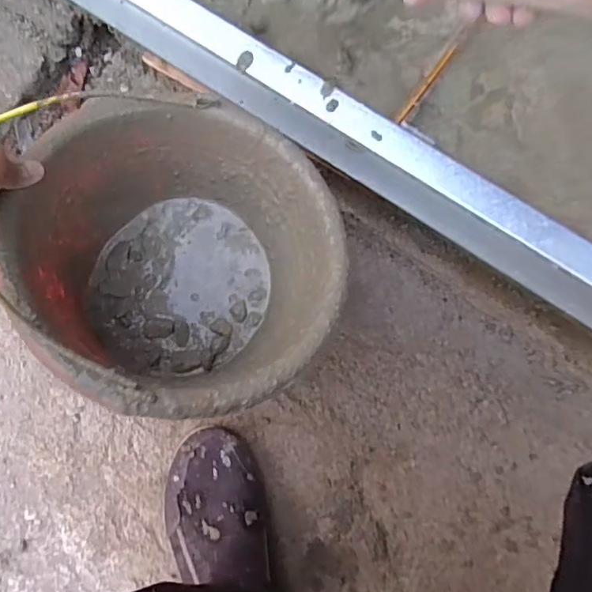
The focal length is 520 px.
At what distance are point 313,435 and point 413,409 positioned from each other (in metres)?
0.12

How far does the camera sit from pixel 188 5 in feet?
1.57

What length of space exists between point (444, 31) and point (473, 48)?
3.2 centimetres

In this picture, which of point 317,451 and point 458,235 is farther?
point 317,451

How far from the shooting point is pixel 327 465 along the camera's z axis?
61.6 centimetres

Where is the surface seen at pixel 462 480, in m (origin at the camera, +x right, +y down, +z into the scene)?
(0.173, 0.204, 0.630)

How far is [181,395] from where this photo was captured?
38.5 centimetres

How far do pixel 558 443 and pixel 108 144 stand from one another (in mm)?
581

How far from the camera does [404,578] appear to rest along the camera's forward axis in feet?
2.00

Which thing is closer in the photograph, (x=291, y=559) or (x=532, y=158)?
(x=532, y=158)

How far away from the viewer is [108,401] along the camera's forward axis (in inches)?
14.52

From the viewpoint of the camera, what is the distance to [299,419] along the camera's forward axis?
61.9 cm

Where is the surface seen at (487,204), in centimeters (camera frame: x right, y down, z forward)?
(15.6, -8.0, 49.4)

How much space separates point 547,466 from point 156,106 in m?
0.57

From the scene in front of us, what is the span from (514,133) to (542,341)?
0.810 ft

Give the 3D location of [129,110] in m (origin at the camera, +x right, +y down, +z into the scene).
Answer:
(-0.152, -0.167, 0.445)

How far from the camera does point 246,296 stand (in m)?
0.55

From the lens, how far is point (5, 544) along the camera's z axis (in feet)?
1.79

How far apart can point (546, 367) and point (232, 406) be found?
41.3cm

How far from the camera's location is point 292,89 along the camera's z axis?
487 millimetres

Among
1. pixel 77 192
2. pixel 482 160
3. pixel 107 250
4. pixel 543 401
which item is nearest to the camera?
pixel 77 192

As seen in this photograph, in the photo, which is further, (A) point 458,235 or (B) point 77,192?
(A) point 458,235

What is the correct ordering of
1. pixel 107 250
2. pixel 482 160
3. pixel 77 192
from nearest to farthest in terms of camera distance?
1. pixel 77 192
2. pixel 482 160
3. pixel 107 250
